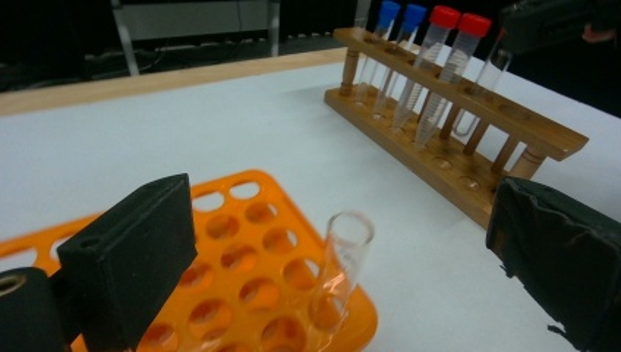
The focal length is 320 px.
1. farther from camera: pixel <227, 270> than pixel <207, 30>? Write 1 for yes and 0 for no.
0
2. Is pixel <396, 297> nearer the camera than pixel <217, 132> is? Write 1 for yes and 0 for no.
1
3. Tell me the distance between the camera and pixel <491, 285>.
About 8.5 inches.
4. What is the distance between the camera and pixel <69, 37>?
Looks like 50.9 inches.
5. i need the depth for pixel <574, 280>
It's 2.4 inches away.
